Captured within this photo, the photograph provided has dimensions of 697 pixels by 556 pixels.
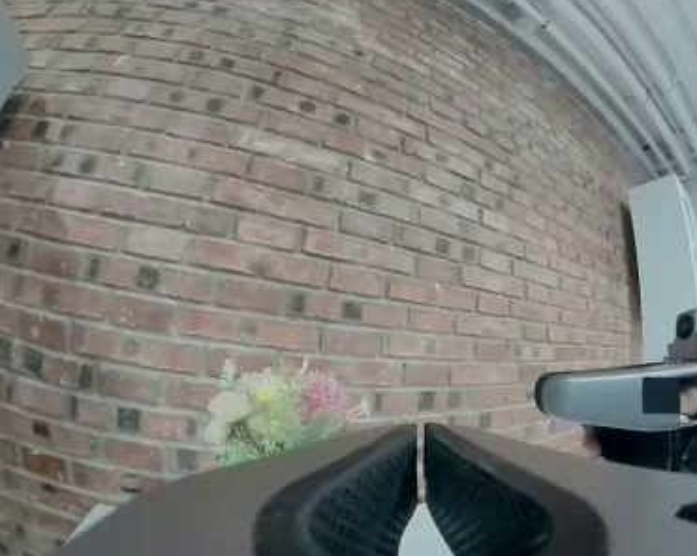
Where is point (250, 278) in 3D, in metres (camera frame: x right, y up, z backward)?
(-0.178, -0.001, -0.527)

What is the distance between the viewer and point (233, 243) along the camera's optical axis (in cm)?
52.9

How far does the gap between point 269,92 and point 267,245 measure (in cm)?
36.5

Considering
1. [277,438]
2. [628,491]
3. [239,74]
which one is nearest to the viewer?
[628,491]

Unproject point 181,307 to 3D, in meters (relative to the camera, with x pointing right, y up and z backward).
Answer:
(-0.292, -0.048, -0.484)

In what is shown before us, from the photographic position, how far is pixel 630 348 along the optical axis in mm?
897

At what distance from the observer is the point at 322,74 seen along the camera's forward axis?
2.151ft

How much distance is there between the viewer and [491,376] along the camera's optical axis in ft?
2.084

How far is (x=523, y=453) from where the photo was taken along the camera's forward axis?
64 millimetres

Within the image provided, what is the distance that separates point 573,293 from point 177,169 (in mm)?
1193

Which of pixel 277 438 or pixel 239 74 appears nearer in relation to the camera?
pixel 277 438

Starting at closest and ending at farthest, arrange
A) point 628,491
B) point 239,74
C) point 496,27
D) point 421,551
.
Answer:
1. point 628,491
2. point 421,551
3. point 239,74
4. point 496,27

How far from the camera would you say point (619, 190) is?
112.6 cm

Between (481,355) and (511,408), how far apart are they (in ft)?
0.627

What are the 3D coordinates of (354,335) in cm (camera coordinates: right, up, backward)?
(0.9, -11.3, -56.0)

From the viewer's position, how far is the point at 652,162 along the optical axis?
1.340 metres

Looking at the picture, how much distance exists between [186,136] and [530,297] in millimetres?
958

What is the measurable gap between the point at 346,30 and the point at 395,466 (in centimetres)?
101.6

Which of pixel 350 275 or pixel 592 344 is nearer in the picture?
pixel 350 275

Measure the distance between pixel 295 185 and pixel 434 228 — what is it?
335mm

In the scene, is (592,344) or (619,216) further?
(619,216)

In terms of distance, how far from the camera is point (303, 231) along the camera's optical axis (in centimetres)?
57.1

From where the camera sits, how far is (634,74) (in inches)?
36.24
